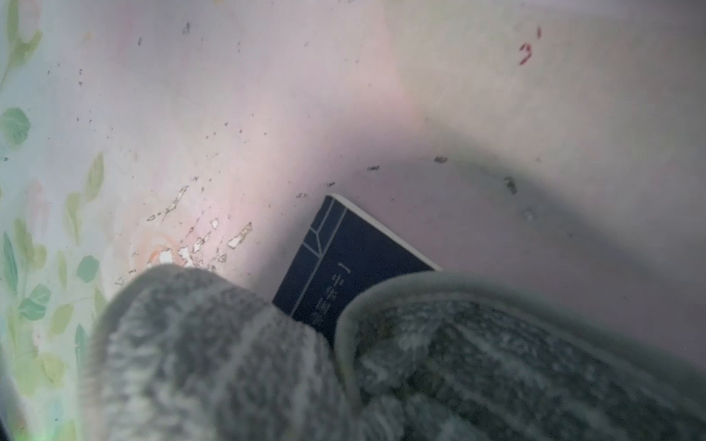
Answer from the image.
Operator: the depth at the point at (252, 201)?
Robot: 12.3 centimetres.
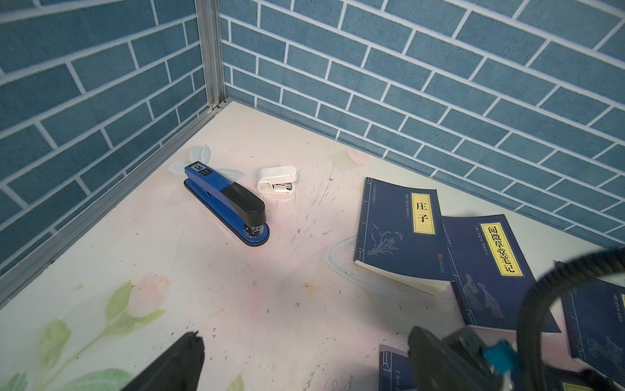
Operator: the depth at the small white stapler located at (276, 179)?
Robot: 34.7 centimetres.
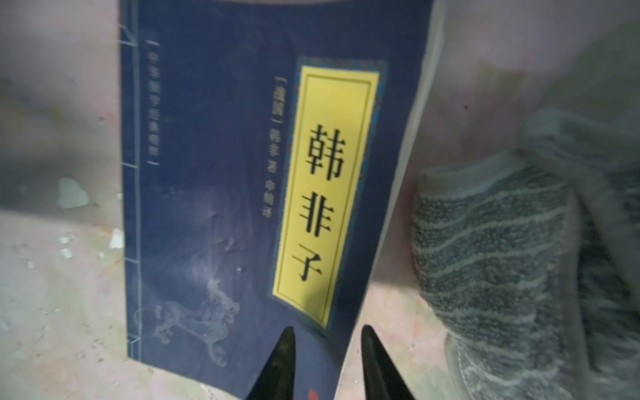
Operator: the depth at the yellow label located at (329, 191)?
Robot: 9.8 centimetres.
